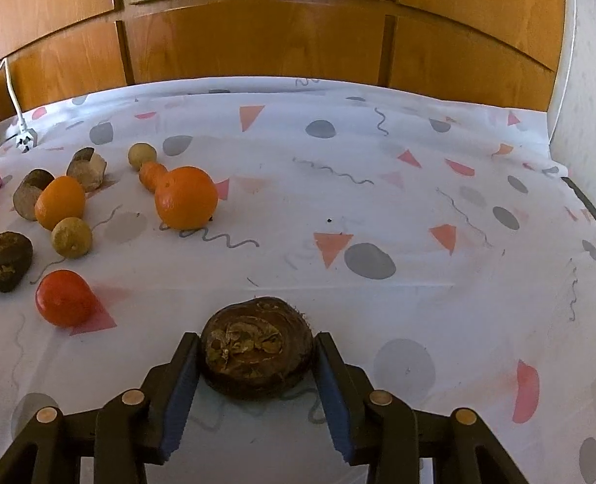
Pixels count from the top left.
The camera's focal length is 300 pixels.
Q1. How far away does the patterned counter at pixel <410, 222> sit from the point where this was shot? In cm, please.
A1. 19.7

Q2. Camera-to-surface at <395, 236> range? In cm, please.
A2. 18.5

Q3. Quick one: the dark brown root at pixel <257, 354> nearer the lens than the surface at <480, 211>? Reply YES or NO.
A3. YES

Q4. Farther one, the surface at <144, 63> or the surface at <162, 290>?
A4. surface at <144, 63>

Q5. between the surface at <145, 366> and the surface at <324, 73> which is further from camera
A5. surface at <324, 73>

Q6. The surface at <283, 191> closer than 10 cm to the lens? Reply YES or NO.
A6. NO

